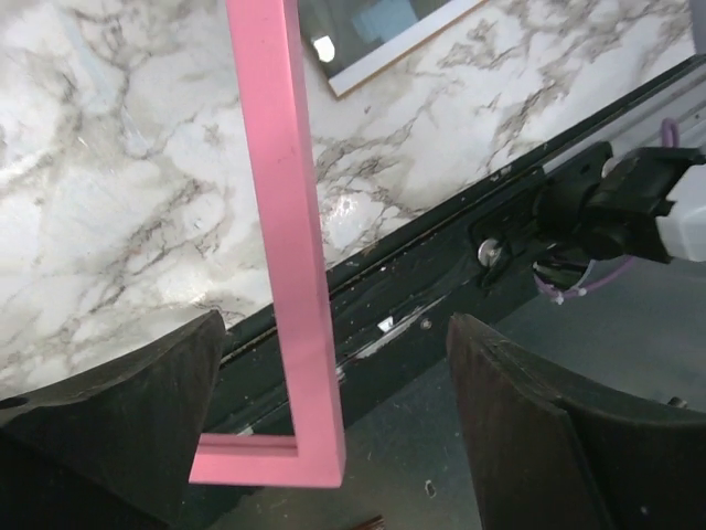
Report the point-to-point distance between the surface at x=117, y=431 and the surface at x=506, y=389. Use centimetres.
7.8
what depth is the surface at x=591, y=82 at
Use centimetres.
45.4
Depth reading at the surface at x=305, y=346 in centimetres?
19.5
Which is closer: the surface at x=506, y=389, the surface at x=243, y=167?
surface at x=506, y=389
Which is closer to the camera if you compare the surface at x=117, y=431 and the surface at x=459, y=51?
surface at x=117, y=431
